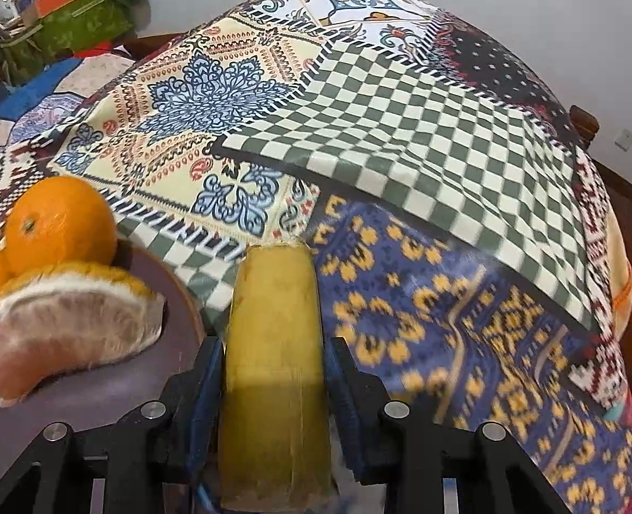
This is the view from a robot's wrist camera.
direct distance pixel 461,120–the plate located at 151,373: 270 mm
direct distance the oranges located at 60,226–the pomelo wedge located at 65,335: 49 mm
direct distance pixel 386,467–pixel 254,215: 149 mm
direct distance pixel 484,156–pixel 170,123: 245 mm
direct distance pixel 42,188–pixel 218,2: 1357 mm
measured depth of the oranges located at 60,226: 116 mm
